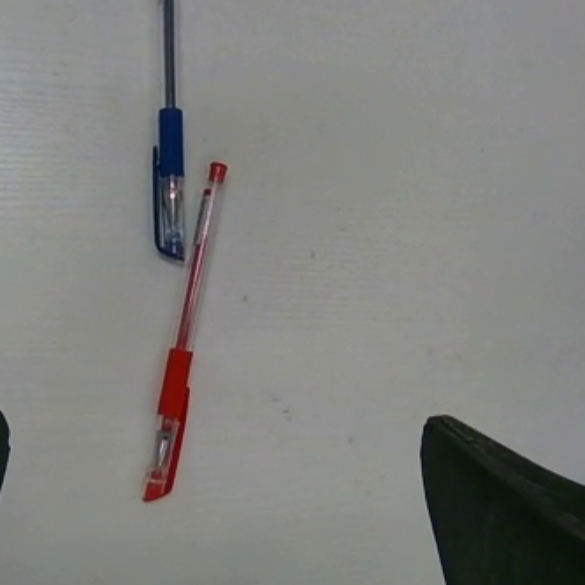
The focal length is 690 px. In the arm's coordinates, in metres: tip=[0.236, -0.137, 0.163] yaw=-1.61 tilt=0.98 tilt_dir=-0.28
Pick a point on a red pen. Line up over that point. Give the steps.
Red pen: at (174, 389)
Spot straight below the gripper: (108, 405)
Gap right in the image ≈ 0.028 m
Gap up in the image ≈ 0.007 m
Image right, in the arm's axes = (cos(yaw), sin(yaw)) = (cos(-1.61), sin(-1.61)) = (-0.039, -0.999)
Image up, in the arm's axes = (-sin(yaw), cos(yaw)) = (0.999, -0.039)
Move = gap right × image right + gap up × image up = 0.028 × (-0.039, -0.999) + 0.007 × (0.999, -0.039) = (0.006, -0.028) m
Target = tip + move = (0.236, -0.137) + (0.006, -0.028) = (0.242, -0.165) m
Distance to move = √(0.006² + (-0.028)²) = 0.029 m
Lined up to begin with (within 0.02 m)? 0.029 ≥ 0.02, so no
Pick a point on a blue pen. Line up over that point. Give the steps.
Blue pen: at (169, 122)
Spot straight below the gripper: (108, 405)
Gap right in the image ≈ 0.022 m
Gap up in the image ≈ 0.121 m
Image right, in the arm's axes = (cos(yaw), sin(yaw)) = (cos(-1.61), sin(-1.61)) = (-0.039, -0.999)
Image up, in the arm's axes = (-sin(yaw), cos(yaw)) = (0.999, -0.039)
Move = gap right × image right + gap up × image up = 0.022 × (-0.039, -0.999) + 0.121 × (0.999, -0.039) = (0.120, -0.027) m
Target = tip + move = (0.236, -0.137) + (0.120, -0.027) = (0.356, -0.164) m
Distance to move = √(0.120² + (-0.027)²) = 0.123 m
Lined up to begin with (within 0.02 m)? 0.123 ≥ 0.02, so no
